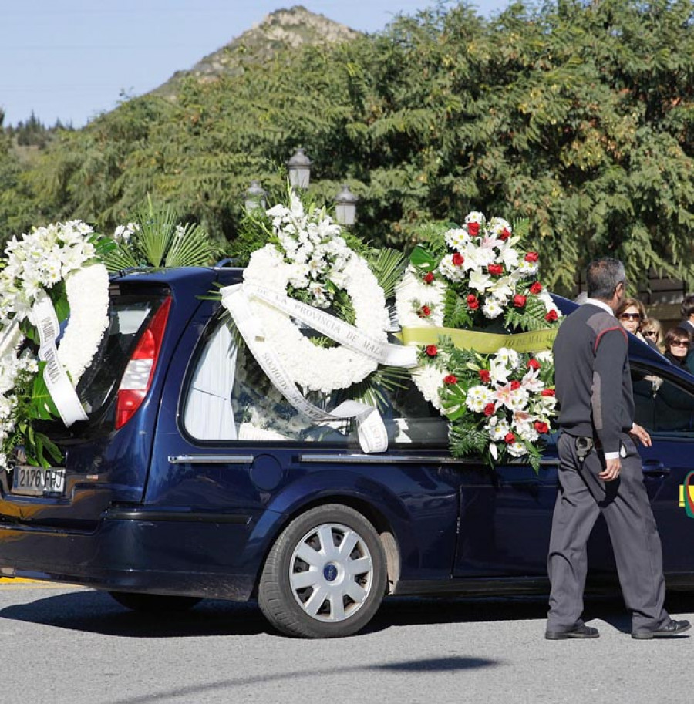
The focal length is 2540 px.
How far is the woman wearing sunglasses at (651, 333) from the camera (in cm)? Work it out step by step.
Edge pixels: (657, 319), (660, 353)
Physical size ~ 23.5 cm
Apparent size = sqrt((660 - 657)**2 + (353 - 319)**2) = 34 px
Depth = focal length * physical size / apparent size = 2540 * 23.5 / 34 = 1755.6 cm
